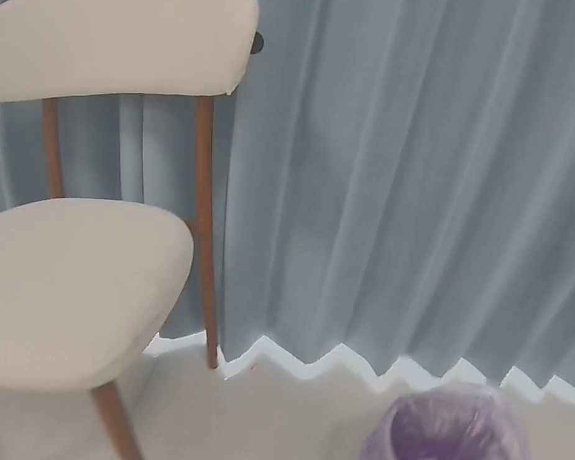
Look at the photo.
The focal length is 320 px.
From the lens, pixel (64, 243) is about 14 in away.
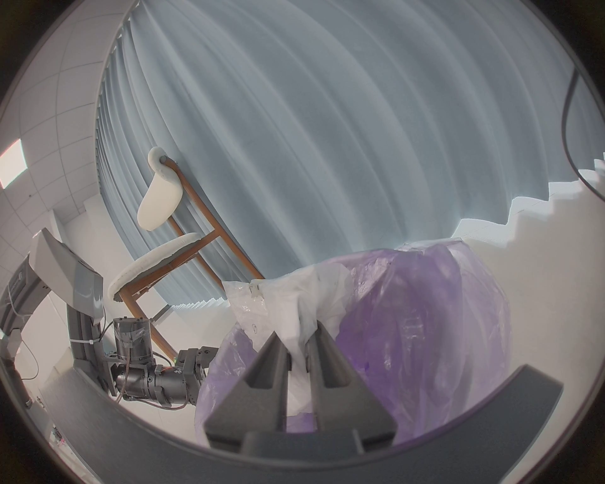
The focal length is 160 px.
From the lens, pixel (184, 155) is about 19 in away.
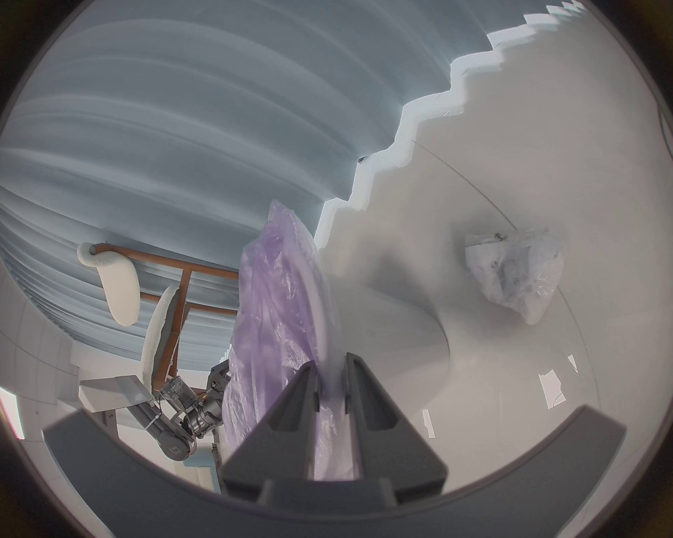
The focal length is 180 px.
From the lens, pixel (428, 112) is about 13 in away.
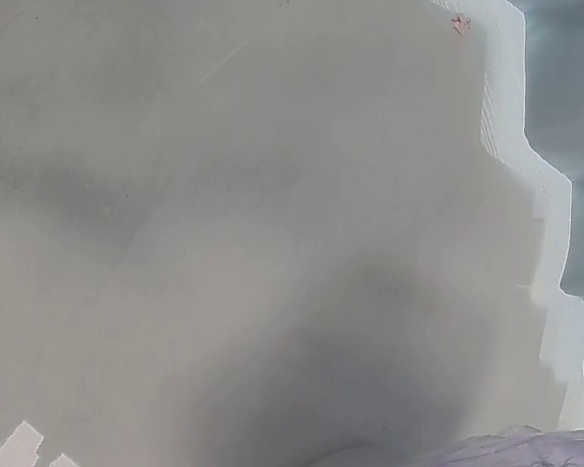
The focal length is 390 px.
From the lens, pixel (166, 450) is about 8 in away.
